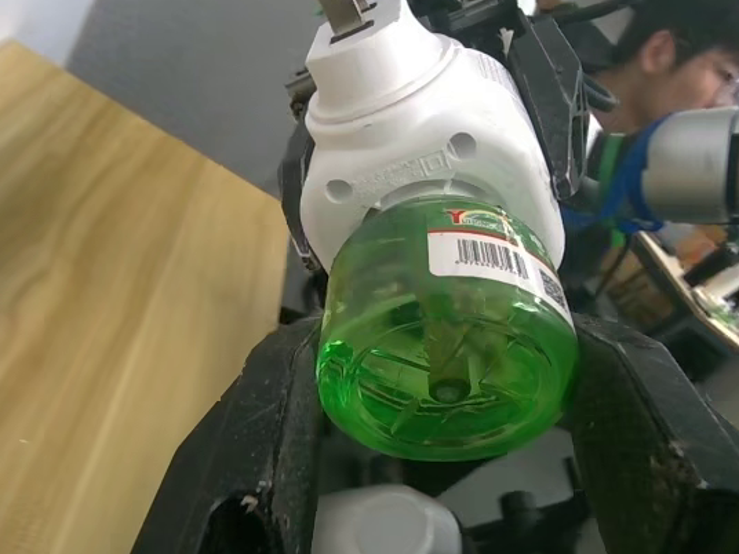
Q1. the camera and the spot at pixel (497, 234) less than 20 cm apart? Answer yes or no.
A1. Yes.

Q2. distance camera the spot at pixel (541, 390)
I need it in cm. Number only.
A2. 8.3

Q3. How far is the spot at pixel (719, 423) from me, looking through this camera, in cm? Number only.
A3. 6.0

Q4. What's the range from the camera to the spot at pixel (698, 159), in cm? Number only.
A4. 29.3

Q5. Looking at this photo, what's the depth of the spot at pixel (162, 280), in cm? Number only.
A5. 41.0

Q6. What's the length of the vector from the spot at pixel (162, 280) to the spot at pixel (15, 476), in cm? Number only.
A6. 17.1

